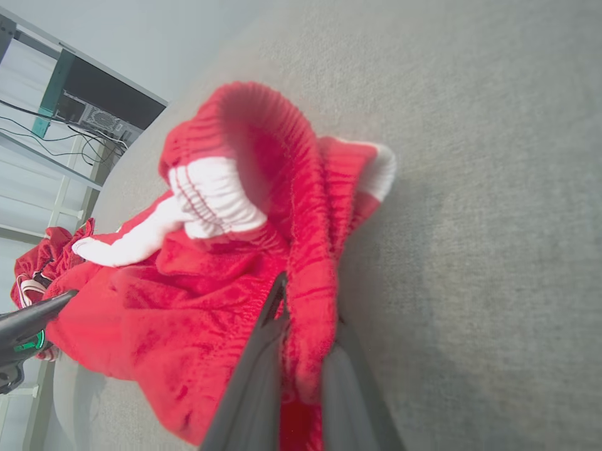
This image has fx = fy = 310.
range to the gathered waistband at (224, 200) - 0.09 metres.
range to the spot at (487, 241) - 0.10 metres.
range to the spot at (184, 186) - 0.09 metres.
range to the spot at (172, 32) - 0.69 metres.
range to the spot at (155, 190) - 0.33 metres.
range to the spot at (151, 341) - 0.12 metres.
